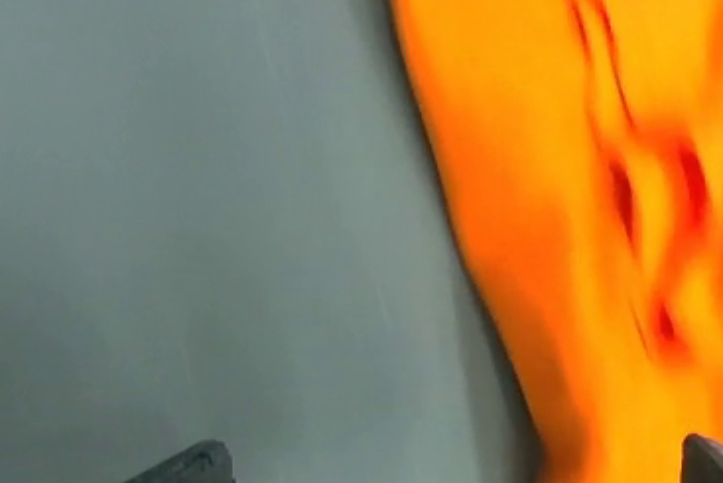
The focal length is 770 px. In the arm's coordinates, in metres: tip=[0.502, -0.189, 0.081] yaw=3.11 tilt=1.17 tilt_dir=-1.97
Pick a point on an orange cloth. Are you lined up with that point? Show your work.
Orange cloth: at (580, 20)
Where the gripper would land if lowered straight down: (303, 464)
Offset right in the picture: about 0.083 m
Offset up in the picture: about 0.144 m
Picture right, in the arm's axes = (cos(yaw), sin(yaw)) = (cos(3.11), sin(3.11)) = (-1.000, 0.032)
Picture up, in the arm's axes = (-sin(yaw), cos(yaw)) = (-0.032, -1.000)
Move = offset right * picture right + offset up * picture up = 0.083 * (-1.000, 0.032) + 0.144 * (-0.032, -1.000) = (-0.088, -0.141) m
Target = tip + move = (0.502, -0.189) + (-0.088, -0.141) = (0.414, -0.330) m
Distance to move = sqrt((-0.088)^2 + (-0.141)^2) = 0.166 m
Lined up (within 0.02 m)? 0.166 >= 0.02, so no
